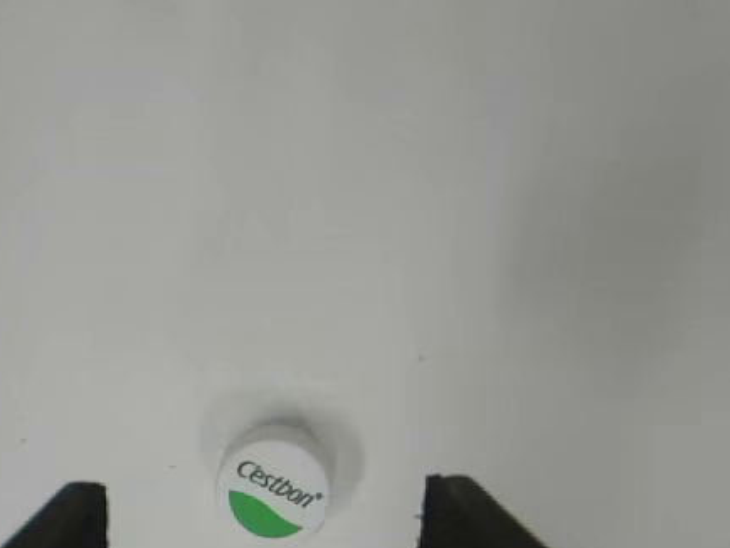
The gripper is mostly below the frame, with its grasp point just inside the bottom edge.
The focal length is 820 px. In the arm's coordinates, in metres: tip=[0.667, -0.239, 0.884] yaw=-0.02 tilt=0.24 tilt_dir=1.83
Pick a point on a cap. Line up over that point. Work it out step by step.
Cap: at (275, 486)
Spot straight below the gripper: (279, 439)
Offset right in the image: about -0.001 m
Offset up in the image: about -0.011 m
Image right, in the arm's axes = (cos(yaw), sin(yaw)) = (cos(-0.02), sin(-0.02)) = (1.000, -0.020)
Image up, in the arm's axes = (-sin(yaw), cos(yaw)) = (0.020, 1.000)
Move = offset right * image right + offset up * image up = -0.001 * (1.000, -0.020) + (-0.011) * (0.020, 1.000) = (-0.001, -0.011) m
New position = tip + move = (0.667, -0.239) + (-0.001, -0.011) = (0.666, -0.250) m
Length of the move = sqrt((-0.001)^2 + (-0.011)^2) = 0.011 m
Lined up before moving (within 0.02 m)? 0.011 < 0.02, so yes
